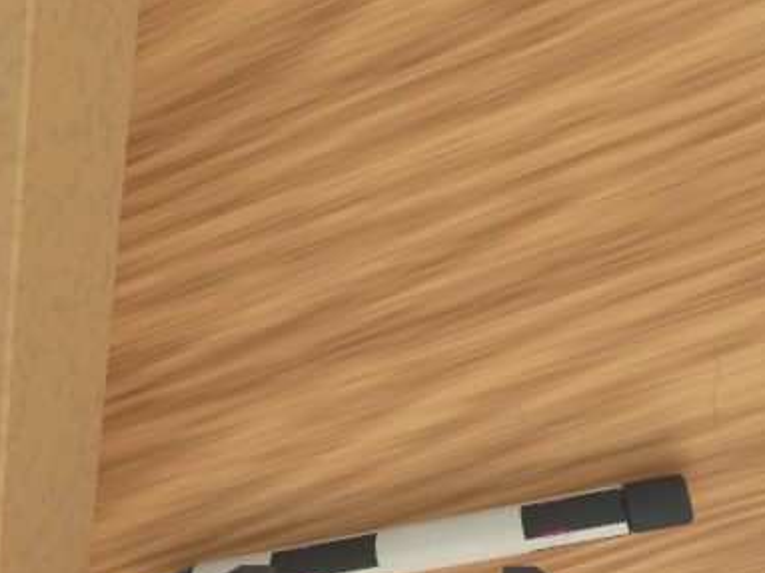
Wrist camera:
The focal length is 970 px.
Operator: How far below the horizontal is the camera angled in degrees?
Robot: 68
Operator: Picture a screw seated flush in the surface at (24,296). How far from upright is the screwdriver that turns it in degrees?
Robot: 89
